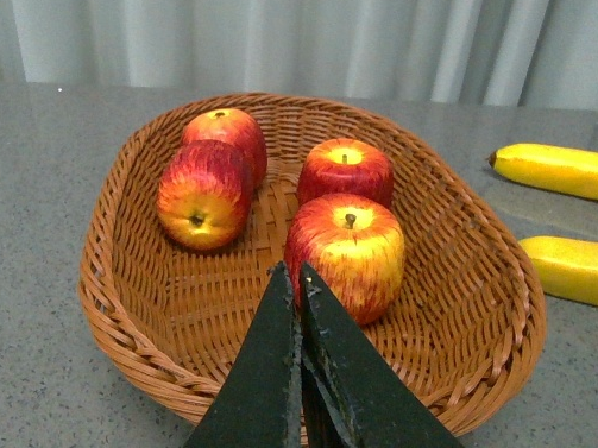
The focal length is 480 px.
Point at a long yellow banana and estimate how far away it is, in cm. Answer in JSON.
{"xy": [562, 169], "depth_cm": 43.1}
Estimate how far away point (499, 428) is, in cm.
23.6
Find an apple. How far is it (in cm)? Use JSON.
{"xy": [345, 234], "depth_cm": 25.1}
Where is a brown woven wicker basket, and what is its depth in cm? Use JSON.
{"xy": [168, 310], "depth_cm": 28.1}
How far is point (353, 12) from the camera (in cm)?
61.4
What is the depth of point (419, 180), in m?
0.351
